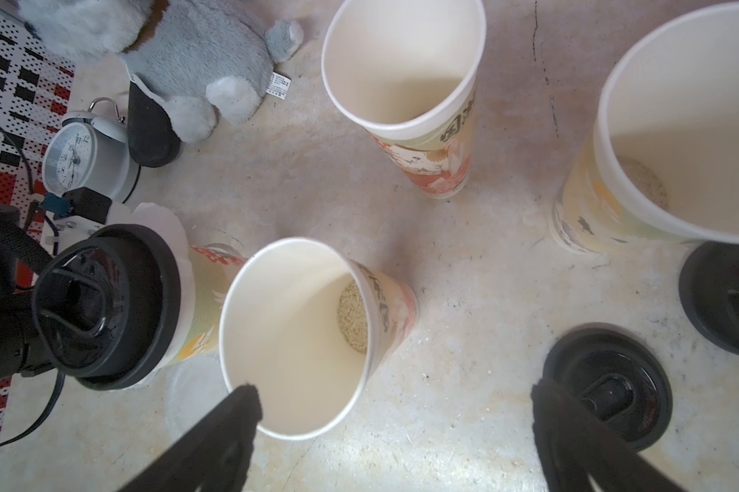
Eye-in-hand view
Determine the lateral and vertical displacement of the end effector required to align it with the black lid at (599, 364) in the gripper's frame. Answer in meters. Right by 0.166m / down by 0.102m.
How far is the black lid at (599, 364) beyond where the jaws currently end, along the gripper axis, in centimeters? Roughly 11.0cm.
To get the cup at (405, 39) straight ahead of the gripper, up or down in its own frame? Up.
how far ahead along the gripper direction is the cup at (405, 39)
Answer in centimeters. Roughly 16.5cm.
